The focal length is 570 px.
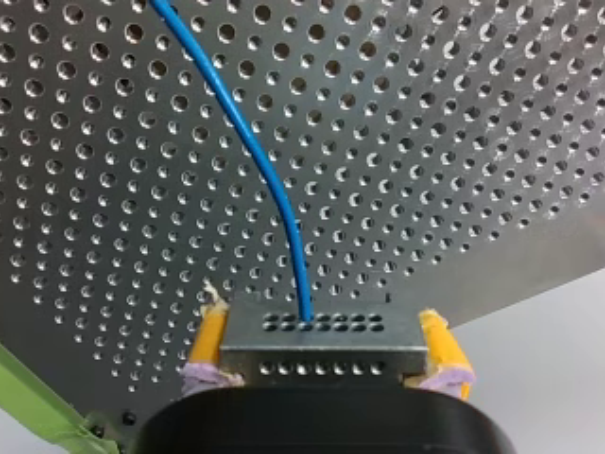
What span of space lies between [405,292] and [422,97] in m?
0.139

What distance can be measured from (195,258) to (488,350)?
0.779 ft

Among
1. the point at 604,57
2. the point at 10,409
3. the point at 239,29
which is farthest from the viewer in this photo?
the point at 10,409

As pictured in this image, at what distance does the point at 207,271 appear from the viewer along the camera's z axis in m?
0.367

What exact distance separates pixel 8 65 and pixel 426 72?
0.694 feet

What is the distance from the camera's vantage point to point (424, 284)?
39.1 centimetres

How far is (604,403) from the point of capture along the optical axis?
48.9 cm

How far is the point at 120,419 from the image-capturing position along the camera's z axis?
439 millimetres

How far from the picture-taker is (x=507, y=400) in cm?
47.3

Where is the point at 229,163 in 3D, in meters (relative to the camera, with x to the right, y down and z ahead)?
(-0.041, -0.036, 0.326)

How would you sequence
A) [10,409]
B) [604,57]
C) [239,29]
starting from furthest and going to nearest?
[10,409] > [604,57] > [239,29]

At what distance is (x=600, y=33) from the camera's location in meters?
0.304

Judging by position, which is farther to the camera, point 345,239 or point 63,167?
point 345,239

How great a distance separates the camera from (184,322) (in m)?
0.390

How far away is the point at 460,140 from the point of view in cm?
33.3

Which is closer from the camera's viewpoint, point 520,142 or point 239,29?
point 239,29

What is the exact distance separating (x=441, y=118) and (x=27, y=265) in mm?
262

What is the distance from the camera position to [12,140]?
0.307 meters

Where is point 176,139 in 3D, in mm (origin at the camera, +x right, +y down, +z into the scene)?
(-69, -48, 315)

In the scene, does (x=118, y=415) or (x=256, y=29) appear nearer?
(x=256, y=29)

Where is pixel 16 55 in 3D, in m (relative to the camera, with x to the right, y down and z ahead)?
(-0.139, -0.083, 0.284)

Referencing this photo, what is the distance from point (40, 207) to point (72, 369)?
0.135 metres

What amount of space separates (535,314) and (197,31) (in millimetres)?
308
